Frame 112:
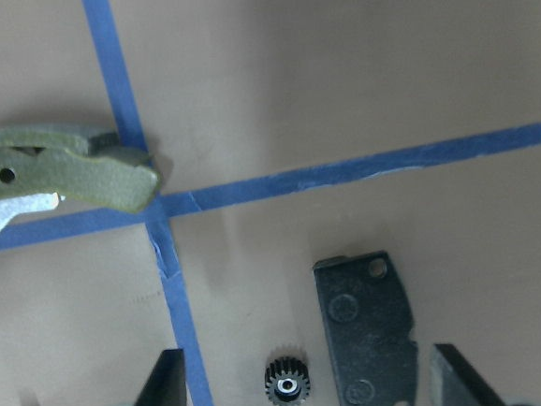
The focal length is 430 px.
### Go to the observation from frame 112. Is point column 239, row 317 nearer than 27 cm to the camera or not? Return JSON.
{"answer": true}

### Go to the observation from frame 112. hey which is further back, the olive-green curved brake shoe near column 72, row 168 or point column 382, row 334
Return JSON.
{"answer": "point column 382, row 334"}

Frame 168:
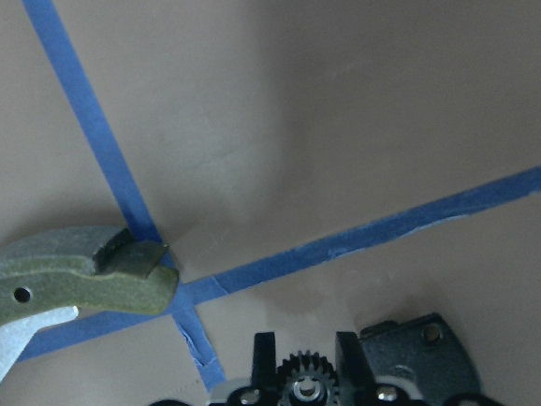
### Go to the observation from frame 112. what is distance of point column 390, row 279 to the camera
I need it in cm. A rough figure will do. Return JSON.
{"answer_cm": 19}

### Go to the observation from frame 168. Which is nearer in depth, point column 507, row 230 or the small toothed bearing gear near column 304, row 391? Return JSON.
{"answer": "small toothed bearing gear near column 304, row 391"}

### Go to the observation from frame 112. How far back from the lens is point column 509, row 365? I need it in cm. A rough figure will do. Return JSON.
{"answer_cm": 22}

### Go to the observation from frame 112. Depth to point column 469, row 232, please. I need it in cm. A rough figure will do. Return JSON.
{"answer_cm": 20}

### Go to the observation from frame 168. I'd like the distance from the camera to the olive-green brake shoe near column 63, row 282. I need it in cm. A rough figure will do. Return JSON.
{"answer_cm": 16}

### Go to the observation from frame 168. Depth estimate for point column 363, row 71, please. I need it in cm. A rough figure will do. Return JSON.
{"answer_cm": 16}

